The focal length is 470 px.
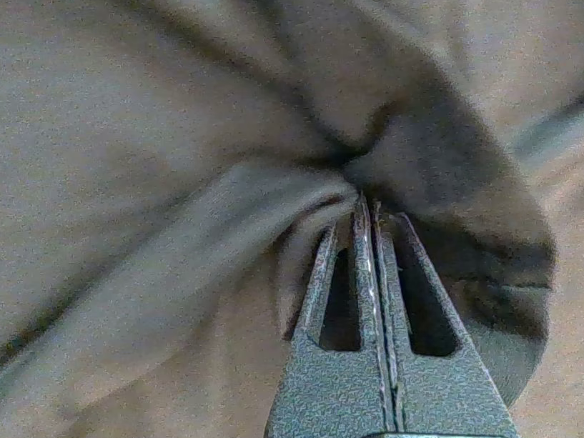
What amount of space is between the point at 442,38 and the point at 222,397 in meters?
0.126

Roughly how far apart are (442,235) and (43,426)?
124 mm

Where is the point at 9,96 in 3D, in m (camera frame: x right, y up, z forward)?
(-0.061, 0.027, 0.106)

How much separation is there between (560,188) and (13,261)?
0.164 m

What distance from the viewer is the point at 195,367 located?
146mm

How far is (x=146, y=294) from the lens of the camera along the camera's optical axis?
0.419ft

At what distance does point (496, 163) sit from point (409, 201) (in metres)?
0.026

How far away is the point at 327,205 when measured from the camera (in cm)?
13.3

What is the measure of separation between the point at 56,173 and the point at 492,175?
111 millimetres

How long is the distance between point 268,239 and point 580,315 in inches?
5.03

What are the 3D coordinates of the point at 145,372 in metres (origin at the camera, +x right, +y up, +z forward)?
(-0.044, -0.046, 0.142)

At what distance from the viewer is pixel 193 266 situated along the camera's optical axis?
0.429 feet

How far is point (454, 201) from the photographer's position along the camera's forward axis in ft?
0.417

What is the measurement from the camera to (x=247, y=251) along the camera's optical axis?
0.134 metres

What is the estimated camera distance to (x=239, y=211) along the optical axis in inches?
5.21

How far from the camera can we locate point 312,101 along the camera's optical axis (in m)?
0.131

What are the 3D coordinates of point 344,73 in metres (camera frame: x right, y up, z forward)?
(0.014, 0.039, 0.124)

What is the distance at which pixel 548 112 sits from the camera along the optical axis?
5.70 inches
